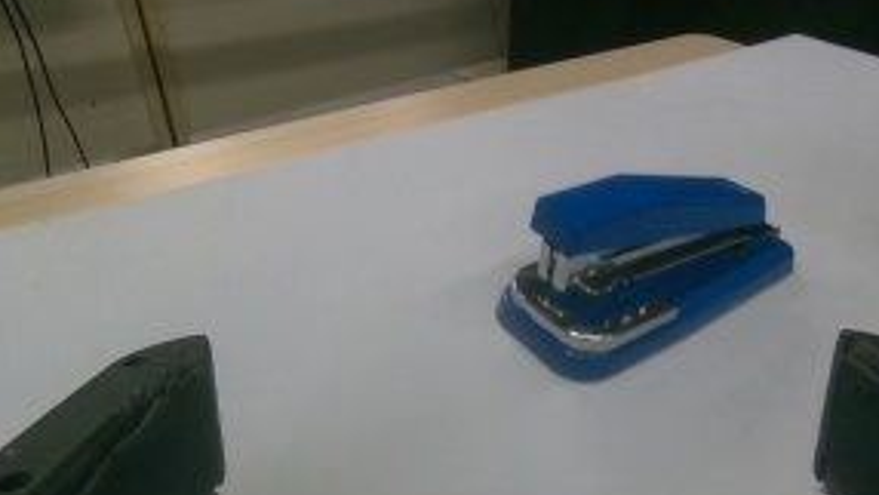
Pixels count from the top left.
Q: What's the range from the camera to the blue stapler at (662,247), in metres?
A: 0.26
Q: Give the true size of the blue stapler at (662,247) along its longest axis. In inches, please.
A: 4
